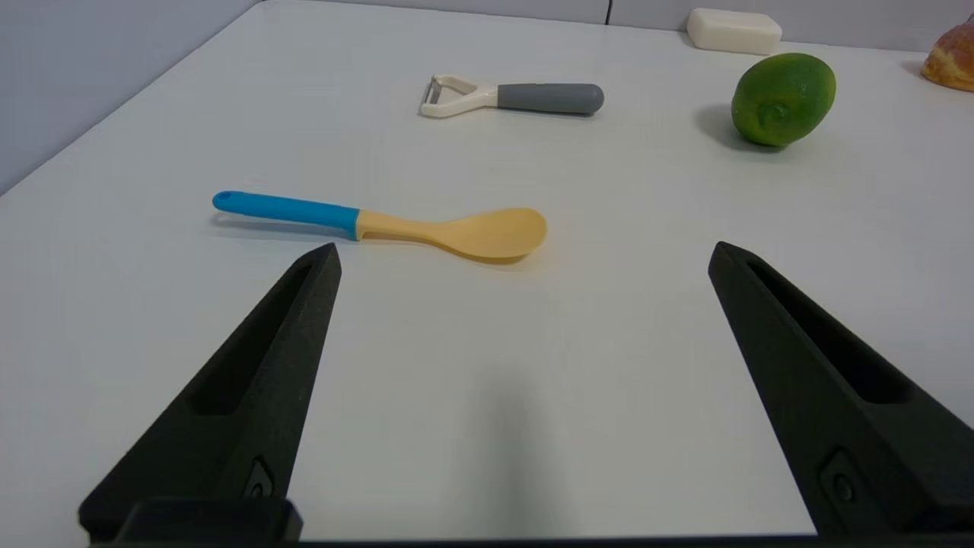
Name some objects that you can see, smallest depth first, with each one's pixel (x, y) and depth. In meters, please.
1. blue and yellow spoon: [507, 234], 0.271 m
2. gray and white peeler: [577, 99], 0.381 m
3. white soap bar: [708, 28], 0.520 m

